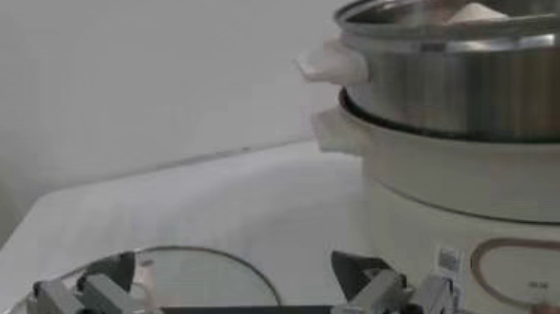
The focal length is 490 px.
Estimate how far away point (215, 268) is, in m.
0.484
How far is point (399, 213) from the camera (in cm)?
37.2
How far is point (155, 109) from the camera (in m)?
0.743
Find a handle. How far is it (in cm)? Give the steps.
Location: (328, 64)
Edges: (297, 63), (367, 63)
Size in the image = 367 - 297 = 70 px
Real size ≈ 5.4 cm
Distance from the camera = focal length · real size / size in the image = 490 · 5.4 / 70 = 37.8 cm
